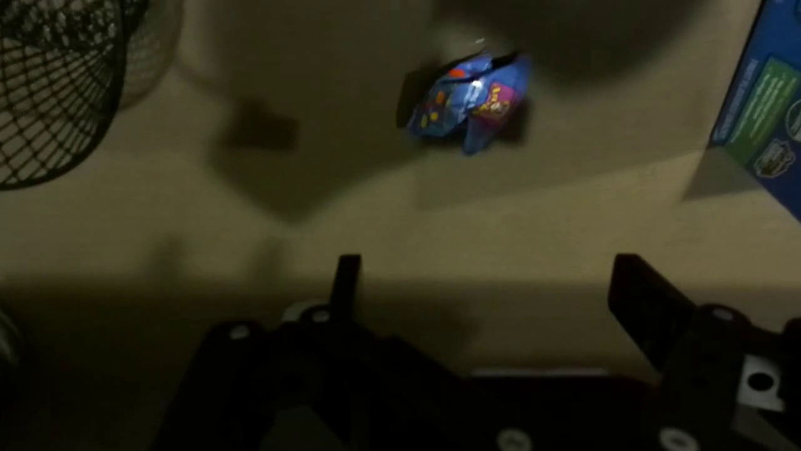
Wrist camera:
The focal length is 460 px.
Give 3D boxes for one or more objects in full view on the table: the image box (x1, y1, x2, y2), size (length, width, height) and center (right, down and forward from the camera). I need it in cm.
- blue candy wrapper: [407, 53, 532, 155], [7.0, 4.7, 3.1], [4.0, -7.6, 27.4] cm

